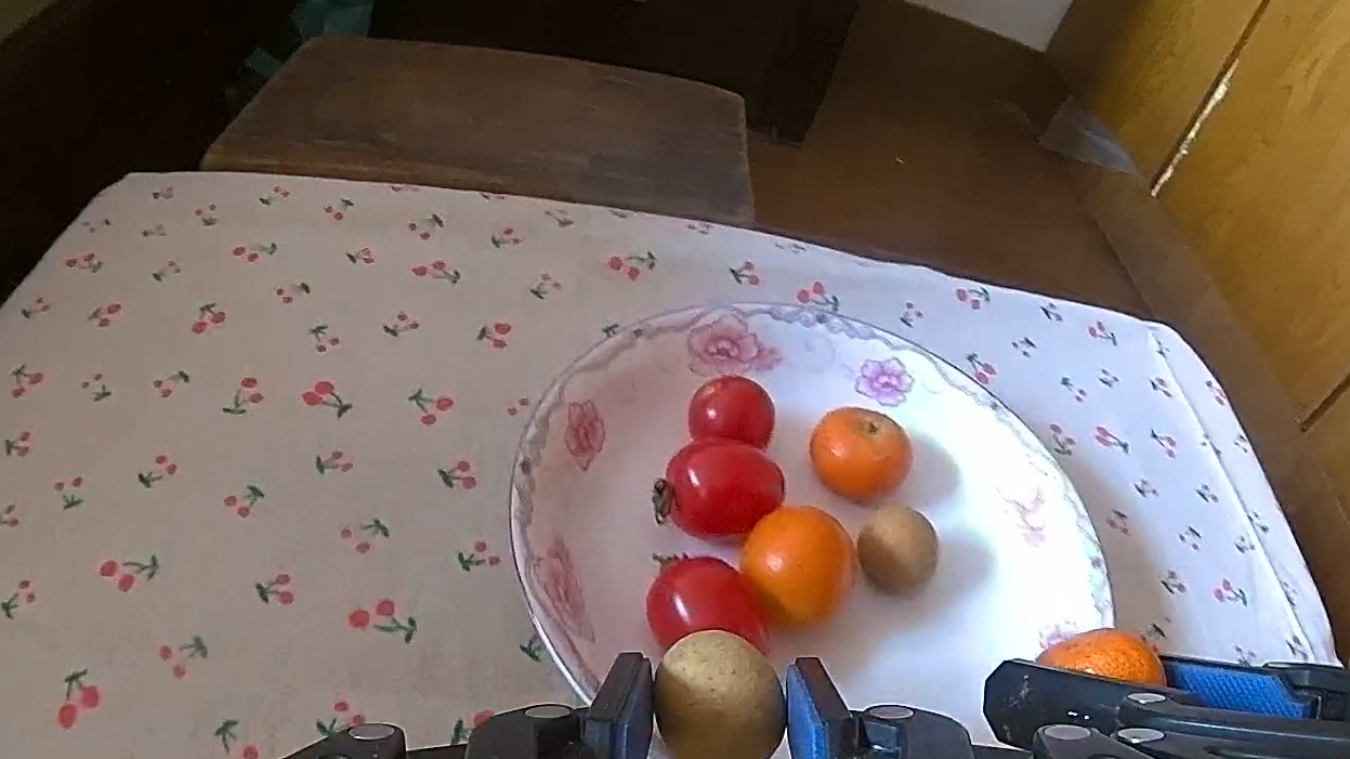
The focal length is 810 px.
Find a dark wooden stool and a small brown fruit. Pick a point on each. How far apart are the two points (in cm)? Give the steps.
Dark wooden stool: at (501, 110), depth ≈ 38.1 cm
Small brown fruit: at (898, 547), depth ≈ 23.9 cm
Offset in the image plane ≈ 27.4 cm
Depth offset = 38.1 − 23.9 = 14.2 cm
Total distance = √(offset in the image plane² + depth offset²) = √(27.4² + 14.2²) = 30.9 cm
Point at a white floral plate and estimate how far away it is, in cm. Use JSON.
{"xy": [1008, 462], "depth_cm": 27.5}
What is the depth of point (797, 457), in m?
0.27
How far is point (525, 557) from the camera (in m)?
0.20
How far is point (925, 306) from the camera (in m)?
0.36
